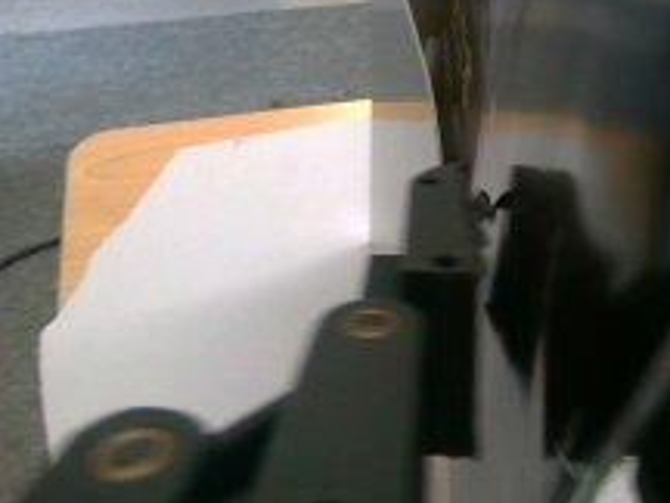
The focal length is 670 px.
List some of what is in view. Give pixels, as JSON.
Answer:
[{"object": "dark glossy cover", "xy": [640, 122]}]

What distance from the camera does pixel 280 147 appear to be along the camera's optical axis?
393 mm

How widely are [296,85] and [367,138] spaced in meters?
1.113

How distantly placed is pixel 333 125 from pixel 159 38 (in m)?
1.303

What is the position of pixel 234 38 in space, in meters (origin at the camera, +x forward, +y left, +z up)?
(1.580, 0.222, 0.486)

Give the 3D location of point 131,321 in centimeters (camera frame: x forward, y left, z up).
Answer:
(31.7, 8.7, -3.0)

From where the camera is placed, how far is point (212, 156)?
1.280ft

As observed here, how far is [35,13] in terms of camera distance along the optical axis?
64.88 inches

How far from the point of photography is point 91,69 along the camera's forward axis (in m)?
1.513

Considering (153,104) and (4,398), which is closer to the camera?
(4,398)

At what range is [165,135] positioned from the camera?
1.391 ft

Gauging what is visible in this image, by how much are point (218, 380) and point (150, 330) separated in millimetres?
41

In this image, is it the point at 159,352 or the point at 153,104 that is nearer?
the point at 159,352

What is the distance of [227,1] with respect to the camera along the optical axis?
1679mm

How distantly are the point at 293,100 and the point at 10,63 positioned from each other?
598mm

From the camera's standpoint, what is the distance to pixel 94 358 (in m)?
0.305

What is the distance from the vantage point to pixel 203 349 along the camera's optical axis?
0.308m

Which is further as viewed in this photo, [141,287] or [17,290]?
[17,290]
